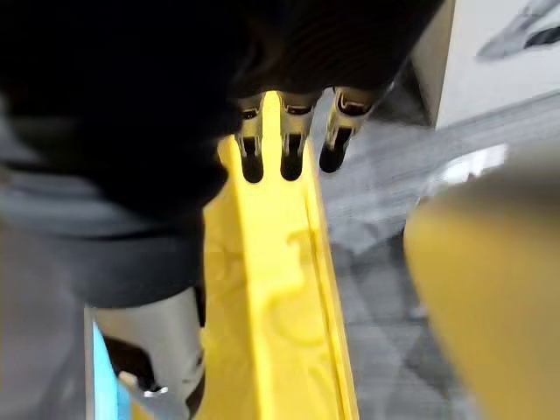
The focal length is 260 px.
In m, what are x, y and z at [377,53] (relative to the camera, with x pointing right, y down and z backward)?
(0.027, -0.043, -0.067)

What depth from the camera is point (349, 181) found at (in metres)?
0.568

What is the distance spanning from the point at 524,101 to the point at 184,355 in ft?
1.956

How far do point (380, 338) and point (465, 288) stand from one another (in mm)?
421

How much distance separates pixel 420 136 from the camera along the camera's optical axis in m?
0.509

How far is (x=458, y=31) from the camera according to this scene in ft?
0.863

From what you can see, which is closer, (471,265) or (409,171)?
(471,265)

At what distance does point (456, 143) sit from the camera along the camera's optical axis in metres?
0.479

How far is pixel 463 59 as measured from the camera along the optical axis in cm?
30.3

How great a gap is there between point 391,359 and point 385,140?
430 millimetres

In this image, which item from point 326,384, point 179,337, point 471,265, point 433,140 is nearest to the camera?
point 179,337

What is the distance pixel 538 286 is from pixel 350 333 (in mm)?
477

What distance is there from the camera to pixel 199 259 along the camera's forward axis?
0.068 meters

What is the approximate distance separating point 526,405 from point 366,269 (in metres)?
0.434

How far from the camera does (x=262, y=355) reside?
396 millimetres

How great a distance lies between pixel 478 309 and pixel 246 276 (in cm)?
32.1

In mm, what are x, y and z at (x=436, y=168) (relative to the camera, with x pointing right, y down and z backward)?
(312, -98, -494)

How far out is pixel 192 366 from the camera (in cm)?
7.6

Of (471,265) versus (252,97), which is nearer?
(252,97)

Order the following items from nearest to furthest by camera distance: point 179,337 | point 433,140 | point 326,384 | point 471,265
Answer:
point 179,337
point 471,265
point 326,384
point 433,140

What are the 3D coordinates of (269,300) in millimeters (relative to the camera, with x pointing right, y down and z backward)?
(-3, 123, -401)

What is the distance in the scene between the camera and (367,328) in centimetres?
52.1
